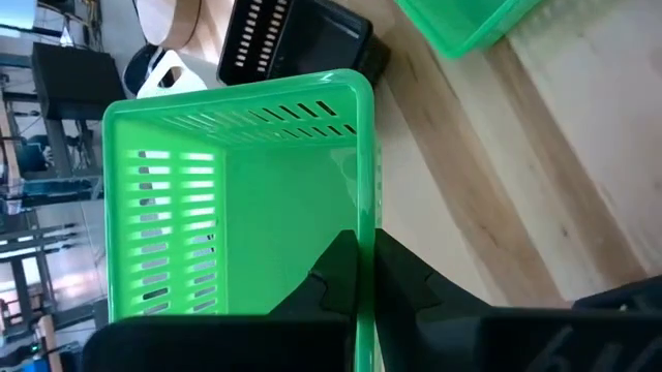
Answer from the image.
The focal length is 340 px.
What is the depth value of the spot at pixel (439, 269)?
About 10.2 inches

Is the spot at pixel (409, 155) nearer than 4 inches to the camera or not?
Nope

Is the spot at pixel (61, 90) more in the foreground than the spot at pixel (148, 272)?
Nope

